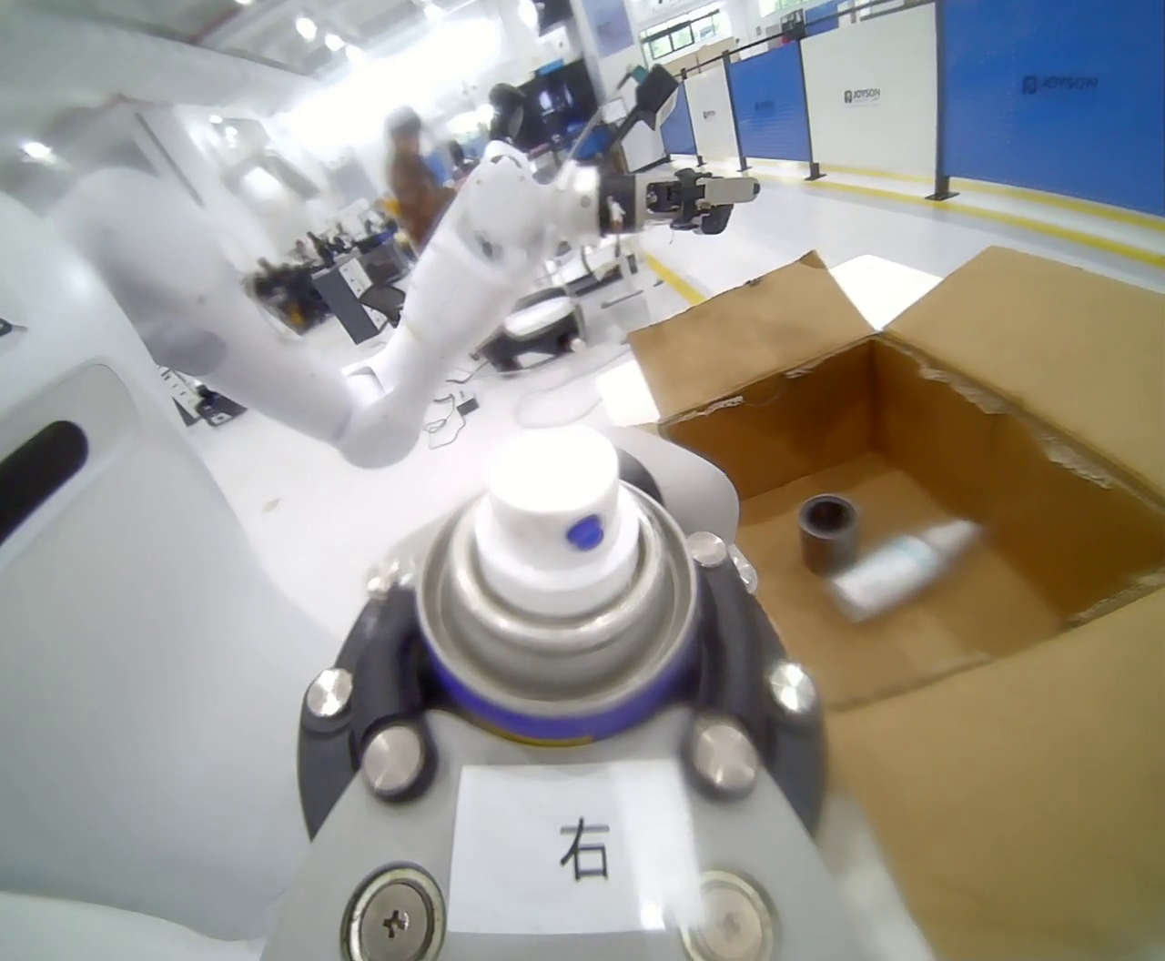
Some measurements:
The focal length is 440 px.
[request] How wide is the bottle from the gripper's point of view?
(A) 0.025 m (B) 0.012 m (C) 0.106 m (D) 0.051 m
[reply] (D) 0.051 m
[request] Depth of the bottle from the viewer?
(A) 0.081 m (B) 0.791 m (C) 0.174 m (D) 0.371 m
[reply] (D) 0.371 m
